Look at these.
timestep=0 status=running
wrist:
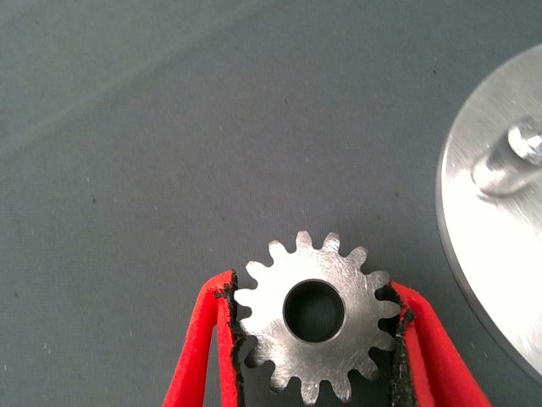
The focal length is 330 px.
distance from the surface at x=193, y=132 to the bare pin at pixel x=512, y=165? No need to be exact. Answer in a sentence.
The straight-line distance between the surface at x=193, y=132 and the bare pin at pixel x=512, y=165 is 107 millimetres.
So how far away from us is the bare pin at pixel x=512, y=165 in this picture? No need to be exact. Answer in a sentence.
Seen from the camera, the bare pin at pixel x=512, y=165 lies at a depth of 87 millimetres.
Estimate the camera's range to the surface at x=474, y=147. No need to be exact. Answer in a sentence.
From the viewpoint of this photo, the surface at x=474, y=147 is 109 millimetres away.
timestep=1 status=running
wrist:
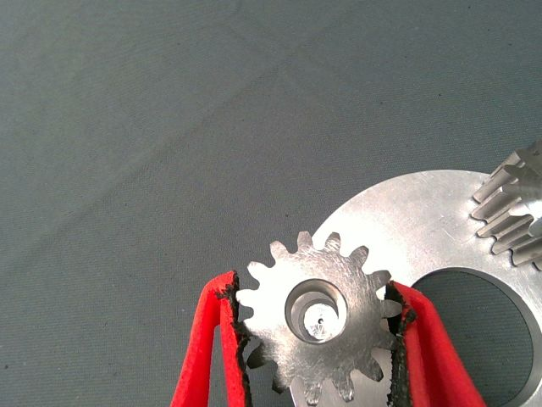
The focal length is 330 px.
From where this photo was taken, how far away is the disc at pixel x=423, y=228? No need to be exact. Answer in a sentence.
The z-distance from the camera to the disc at pixel x=423, y=228 is 131 millimetres.
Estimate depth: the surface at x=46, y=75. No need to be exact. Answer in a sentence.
The surface at x=46, y=75 appears at a camera distance of 199 millimetres.
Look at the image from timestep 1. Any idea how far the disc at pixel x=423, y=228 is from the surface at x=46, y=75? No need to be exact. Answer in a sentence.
The segment joining the disc at pixel x=423, y=228 and the surface at x=46, y=75 has a length of 228 millimetres.
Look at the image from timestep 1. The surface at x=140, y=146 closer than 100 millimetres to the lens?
No.
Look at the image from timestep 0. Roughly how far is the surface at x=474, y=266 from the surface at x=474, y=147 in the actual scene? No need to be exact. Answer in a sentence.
distance from the surface at x=474, y=266 to the surface at x=474, y=147 is roughly 40 millimetres
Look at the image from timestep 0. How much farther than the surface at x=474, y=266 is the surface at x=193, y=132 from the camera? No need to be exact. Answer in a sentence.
Taking the surface at x=474, y=266 as the reference, the surface at x=193, y=132 is farther away by 32 millimetres.
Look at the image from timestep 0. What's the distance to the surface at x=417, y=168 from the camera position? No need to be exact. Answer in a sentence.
Relative to the camera, the surface at x=417, y=168 sits at a depth of 116 millimetres.
